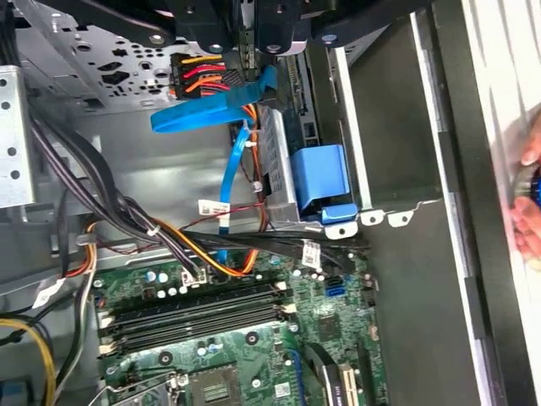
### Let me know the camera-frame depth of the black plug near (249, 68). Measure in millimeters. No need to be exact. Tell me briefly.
About 137 mm from the camera.

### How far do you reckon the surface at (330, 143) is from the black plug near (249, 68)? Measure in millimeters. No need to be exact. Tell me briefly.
62 mm or so.

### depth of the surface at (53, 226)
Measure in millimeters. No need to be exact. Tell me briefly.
221 mm or so.

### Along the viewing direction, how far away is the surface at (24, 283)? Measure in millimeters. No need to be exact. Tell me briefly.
It's 174 mm away.

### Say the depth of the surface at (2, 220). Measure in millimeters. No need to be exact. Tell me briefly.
Somewhere near 171 mm.

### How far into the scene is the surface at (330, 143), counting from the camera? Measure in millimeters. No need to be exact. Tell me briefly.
I'd estimate 177 mm.

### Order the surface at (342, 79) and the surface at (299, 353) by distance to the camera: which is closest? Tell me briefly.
Pretty sure it's the surface at (342, 79).

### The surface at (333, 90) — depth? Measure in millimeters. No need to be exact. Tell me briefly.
180 mm or so.

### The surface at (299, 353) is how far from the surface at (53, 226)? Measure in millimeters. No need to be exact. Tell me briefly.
About 218 mm apart.

